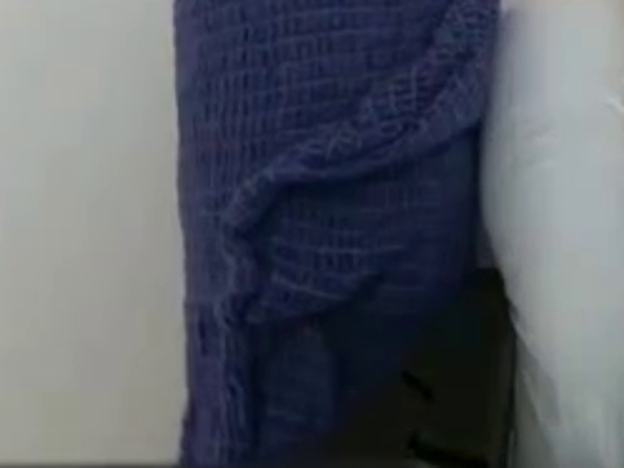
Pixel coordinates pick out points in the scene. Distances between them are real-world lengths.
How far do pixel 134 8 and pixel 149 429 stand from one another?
0.072 metres

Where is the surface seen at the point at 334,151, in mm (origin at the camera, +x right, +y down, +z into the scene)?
(3, -10, 94)

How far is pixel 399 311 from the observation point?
0.098m

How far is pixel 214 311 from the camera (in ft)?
0.328

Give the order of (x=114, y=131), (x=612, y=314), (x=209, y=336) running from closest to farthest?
(x=612, y=314) → (x=209, y=336) → (x=114, y=131)

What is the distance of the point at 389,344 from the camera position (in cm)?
9.9

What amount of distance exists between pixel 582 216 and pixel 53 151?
9.8 centimetres

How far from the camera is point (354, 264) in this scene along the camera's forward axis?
0.096m

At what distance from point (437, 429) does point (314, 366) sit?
1.40 inches

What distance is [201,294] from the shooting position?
103mm

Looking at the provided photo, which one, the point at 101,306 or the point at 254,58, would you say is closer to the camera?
the point at 254,58

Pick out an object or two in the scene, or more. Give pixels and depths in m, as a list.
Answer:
- white cylinder [575,208]: 0.087 m
- dark blue bandage roll [317,136]: 0.095 m

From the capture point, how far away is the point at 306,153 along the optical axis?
0.094 metres

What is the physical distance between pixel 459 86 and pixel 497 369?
3.8 centimetres

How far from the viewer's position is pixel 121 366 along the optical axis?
0.491 feet

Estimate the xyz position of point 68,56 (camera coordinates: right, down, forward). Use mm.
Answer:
(-41, -31, 149)

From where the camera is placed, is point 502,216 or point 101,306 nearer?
point 502,216

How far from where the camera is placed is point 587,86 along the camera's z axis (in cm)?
9.3
